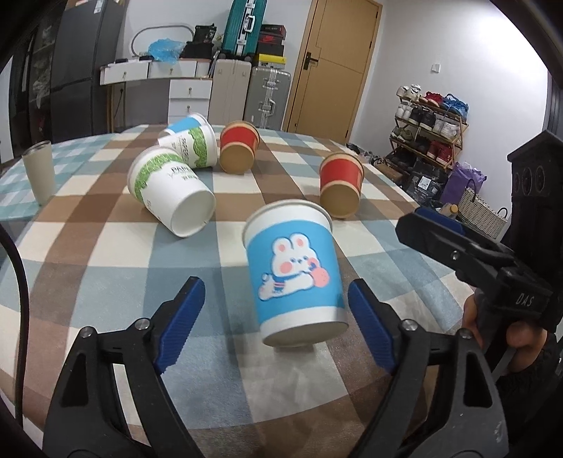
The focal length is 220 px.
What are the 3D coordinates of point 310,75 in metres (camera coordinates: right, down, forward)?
(0.429, -2.206, 2.549)

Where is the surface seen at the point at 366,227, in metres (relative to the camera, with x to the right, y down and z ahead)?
(0.133, -0.003, 0.324)

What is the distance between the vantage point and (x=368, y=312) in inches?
3.53

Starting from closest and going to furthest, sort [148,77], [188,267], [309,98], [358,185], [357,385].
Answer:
[357,385] < [188,267] < [358,185] < [148,77] < [309,98]

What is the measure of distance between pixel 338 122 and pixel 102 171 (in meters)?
3.543

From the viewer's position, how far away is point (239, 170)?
368mm

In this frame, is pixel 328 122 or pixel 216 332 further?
pixel 328 122

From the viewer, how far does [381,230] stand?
32.5 centimetres

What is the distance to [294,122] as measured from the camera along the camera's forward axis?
2929mm

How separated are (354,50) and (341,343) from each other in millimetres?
3865

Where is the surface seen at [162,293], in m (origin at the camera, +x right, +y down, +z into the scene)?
(-0.101, 0.056, 0.159)

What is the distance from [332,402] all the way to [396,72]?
3.695m

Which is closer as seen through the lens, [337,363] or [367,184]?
[337,363]

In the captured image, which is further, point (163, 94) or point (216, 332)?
point (163, 94)

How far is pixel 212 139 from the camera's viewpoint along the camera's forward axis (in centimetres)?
32.8

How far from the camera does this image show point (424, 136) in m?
1.930

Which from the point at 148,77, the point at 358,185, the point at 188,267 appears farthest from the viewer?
the point at 148,77

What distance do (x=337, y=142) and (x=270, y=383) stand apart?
12.286 feet

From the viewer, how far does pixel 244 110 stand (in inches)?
77.39

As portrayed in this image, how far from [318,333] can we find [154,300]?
0.132 meters

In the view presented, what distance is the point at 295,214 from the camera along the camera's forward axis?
0.140 m

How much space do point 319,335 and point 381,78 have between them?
12.573 feet

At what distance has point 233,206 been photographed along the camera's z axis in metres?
0.289
